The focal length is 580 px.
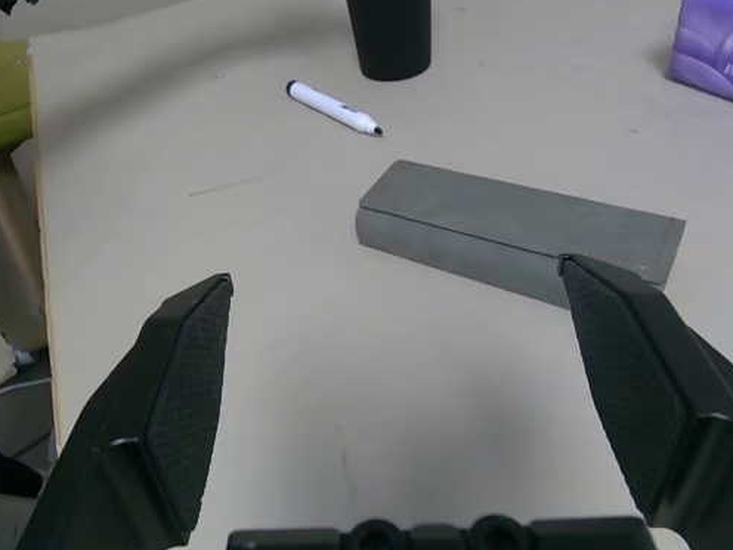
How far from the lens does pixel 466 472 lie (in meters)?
0.229

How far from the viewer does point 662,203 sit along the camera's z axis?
1.067 feet

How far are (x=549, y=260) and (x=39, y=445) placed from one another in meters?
1.300

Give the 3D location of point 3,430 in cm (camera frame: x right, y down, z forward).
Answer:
(-80.6, 34.7, 126.7)

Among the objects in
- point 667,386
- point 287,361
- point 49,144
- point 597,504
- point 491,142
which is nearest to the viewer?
point 667,386

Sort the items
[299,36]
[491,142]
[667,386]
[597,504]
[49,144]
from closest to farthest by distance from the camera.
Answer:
[667,386] < [597,504] < [491,142] < [49,144] < [299,36]

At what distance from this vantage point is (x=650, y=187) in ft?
1.107

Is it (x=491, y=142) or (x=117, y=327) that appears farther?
(x=491, y=142)

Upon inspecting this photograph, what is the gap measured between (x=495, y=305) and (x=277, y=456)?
0.126m

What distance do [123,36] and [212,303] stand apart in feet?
2.161

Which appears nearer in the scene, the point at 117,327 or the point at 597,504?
the point at 597,504

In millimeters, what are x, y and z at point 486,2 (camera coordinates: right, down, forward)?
(121, -274, 574)

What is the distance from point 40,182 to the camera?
44.1 centimetres

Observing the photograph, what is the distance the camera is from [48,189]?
0.431 m

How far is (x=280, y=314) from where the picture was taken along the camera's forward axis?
0.304 m

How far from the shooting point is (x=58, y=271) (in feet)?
1.166

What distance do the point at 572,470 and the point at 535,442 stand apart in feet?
0.055

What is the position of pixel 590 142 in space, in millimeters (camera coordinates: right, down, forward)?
(145, -86, 377)

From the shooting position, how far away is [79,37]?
67.7 cm

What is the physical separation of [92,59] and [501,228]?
1.743ft

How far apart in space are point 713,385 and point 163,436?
0.080 meters

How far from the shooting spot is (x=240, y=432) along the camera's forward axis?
0.255 metres

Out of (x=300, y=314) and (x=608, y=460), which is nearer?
(x=608, y=460)
